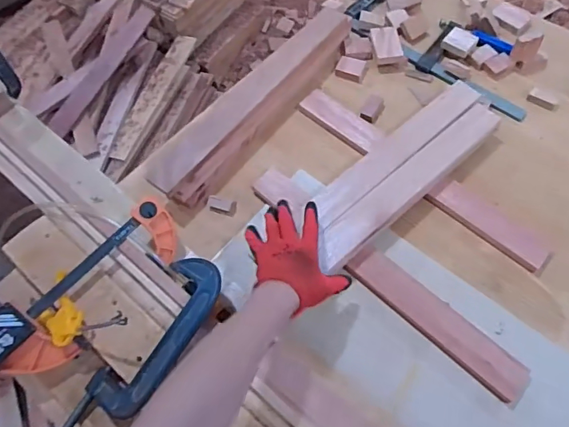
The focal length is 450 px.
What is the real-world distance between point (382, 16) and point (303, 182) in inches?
18.70

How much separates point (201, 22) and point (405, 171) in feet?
3.962

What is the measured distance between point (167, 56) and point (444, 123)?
114.8 centimetres

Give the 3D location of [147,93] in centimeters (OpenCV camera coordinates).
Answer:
(-45.1, -40.7, 155.2)

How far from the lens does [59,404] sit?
28.05 inches

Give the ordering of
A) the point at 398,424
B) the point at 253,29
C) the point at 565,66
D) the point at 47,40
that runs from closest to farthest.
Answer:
1. the point at 398,424
2. the point at 565,66
3. the point at 47,40
4. the point at 253,29

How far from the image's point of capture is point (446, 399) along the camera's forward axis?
2.177 feet

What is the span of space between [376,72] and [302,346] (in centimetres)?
59.9

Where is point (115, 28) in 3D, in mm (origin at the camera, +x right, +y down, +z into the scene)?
(-564, -630, 1567)

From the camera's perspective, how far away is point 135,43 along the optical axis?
1.574 meters

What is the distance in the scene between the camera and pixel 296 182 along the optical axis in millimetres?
849

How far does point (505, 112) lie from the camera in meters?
0.883

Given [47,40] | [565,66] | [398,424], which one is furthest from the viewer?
[47,40]

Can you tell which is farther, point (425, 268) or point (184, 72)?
point (184, 72)

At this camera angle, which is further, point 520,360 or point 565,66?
point 565,66

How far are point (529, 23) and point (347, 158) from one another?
570 mm

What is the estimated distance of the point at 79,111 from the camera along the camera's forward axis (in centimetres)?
146.0

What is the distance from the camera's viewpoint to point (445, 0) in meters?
1.035

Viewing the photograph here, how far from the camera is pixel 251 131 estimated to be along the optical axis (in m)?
0.879

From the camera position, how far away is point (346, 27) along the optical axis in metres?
0.971

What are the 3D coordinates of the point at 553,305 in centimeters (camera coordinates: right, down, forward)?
(44.4, 15.0, 71.9)

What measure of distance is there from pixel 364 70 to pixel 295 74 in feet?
0.529

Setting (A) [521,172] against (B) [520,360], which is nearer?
(B) [520,360]
